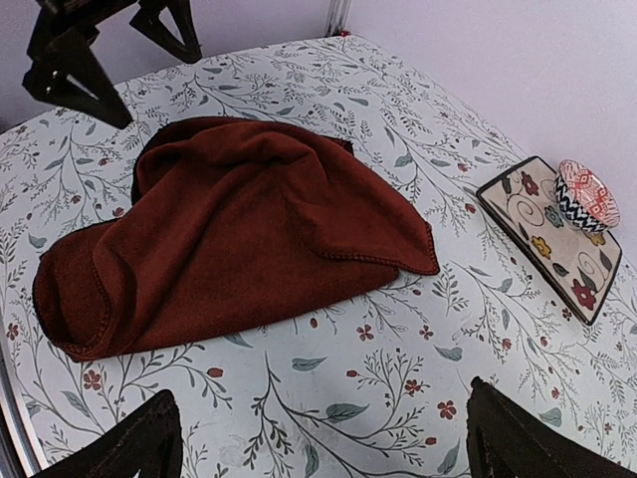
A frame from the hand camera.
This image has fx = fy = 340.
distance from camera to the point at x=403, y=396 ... 9 inches
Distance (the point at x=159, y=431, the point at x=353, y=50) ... 26 inches
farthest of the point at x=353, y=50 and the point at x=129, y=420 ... the point at x=353, y=50
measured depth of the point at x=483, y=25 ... 17 inches
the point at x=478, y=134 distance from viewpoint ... 19 inches
